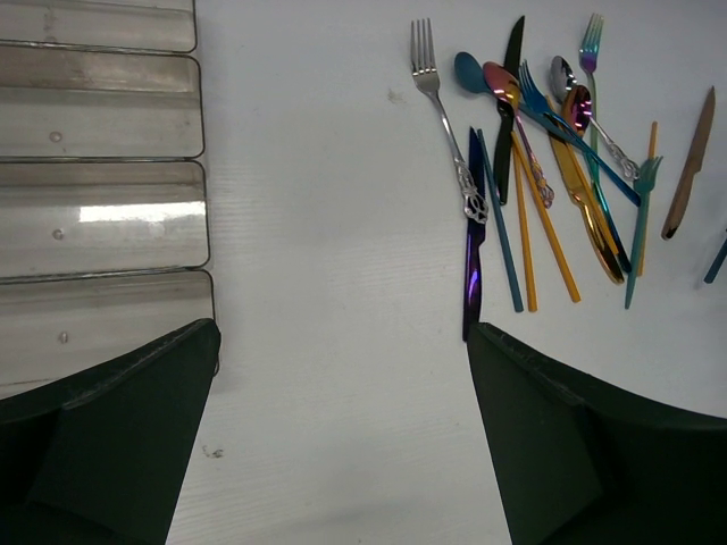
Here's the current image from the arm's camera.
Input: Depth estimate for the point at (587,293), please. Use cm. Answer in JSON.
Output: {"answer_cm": 46.2}
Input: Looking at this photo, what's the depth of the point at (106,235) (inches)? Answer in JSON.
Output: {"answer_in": 13.6}
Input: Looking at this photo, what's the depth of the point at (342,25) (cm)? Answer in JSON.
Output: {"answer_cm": 41.8}
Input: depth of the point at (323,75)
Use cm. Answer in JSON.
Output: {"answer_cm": 40.8}
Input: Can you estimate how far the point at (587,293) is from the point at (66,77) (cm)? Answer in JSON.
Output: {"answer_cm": 51.6}
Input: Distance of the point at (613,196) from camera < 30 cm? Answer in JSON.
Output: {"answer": false}
